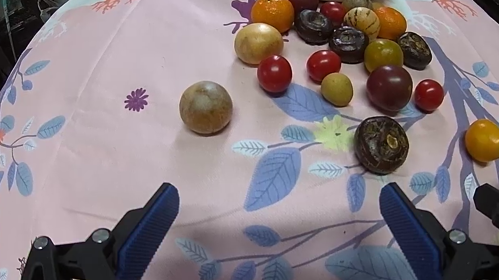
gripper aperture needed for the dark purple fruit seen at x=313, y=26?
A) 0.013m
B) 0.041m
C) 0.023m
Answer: B
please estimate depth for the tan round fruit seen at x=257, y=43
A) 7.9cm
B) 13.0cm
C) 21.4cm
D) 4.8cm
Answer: C
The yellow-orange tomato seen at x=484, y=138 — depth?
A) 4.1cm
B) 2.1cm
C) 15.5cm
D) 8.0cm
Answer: C
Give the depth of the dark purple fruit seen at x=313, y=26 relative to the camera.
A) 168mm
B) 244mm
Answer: B
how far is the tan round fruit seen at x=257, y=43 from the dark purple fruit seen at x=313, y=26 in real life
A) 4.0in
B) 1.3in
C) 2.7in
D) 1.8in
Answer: C
